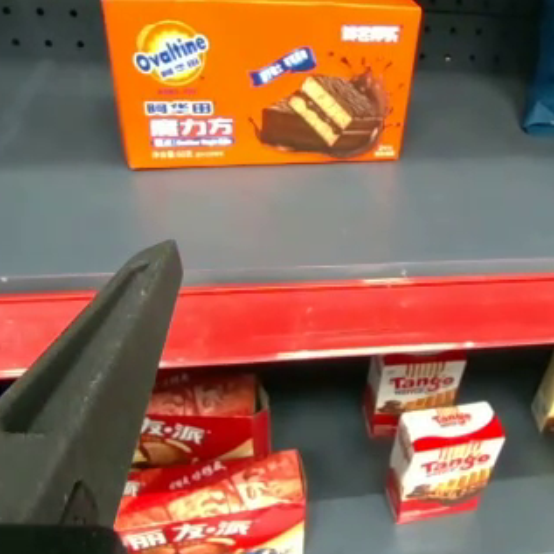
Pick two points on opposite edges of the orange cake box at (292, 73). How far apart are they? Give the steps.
Actual span ≈ 17.2 cm
Endpoints: (112, 73), (411, 73)
Apparent span = 411 − 112 = 299 px
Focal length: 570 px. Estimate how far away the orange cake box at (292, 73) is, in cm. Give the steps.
Depth = focal length × actual span / apparent span = 570 × 17.2 / 299 = 32.8 cm
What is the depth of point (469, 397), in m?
0.723
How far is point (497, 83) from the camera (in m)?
0.526
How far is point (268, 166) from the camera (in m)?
0.363
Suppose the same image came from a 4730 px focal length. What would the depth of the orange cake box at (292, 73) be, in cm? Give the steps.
Depth = focal length × actual span / apparent span = 4730 × 17.2 / 299 = 272.1 cm
